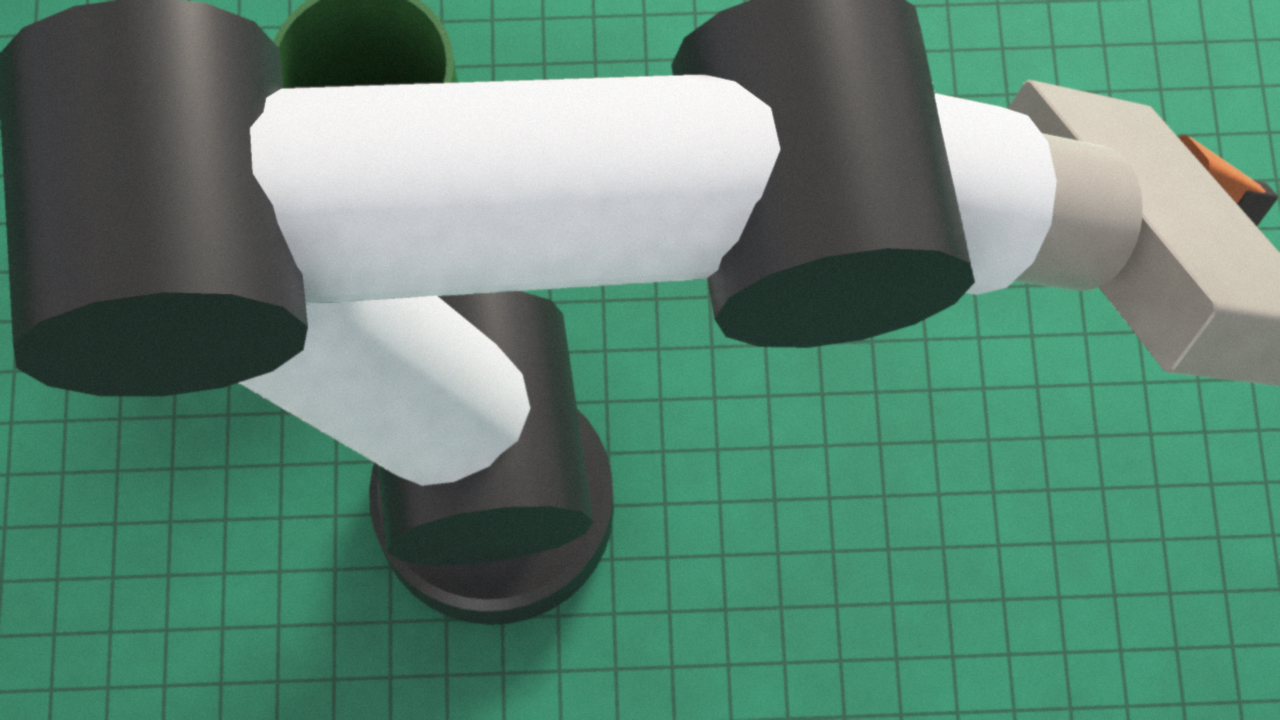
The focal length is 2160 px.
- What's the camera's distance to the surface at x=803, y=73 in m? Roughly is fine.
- Around 0.63 m
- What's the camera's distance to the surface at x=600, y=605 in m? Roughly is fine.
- Around 0.93 m
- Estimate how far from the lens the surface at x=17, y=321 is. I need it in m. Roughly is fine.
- Around 0.57 m
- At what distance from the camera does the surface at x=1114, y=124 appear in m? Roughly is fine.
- Around 0.76 m
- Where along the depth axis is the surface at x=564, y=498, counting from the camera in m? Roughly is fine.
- Around 0.80 m
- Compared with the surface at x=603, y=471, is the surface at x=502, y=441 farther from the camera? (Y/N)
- N
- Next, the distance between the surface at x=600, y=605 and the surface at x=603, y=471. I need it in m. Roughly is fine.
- Around 0.06 m
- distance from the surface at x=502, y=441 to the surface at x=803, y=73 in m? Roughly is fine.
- Around 0.22 m
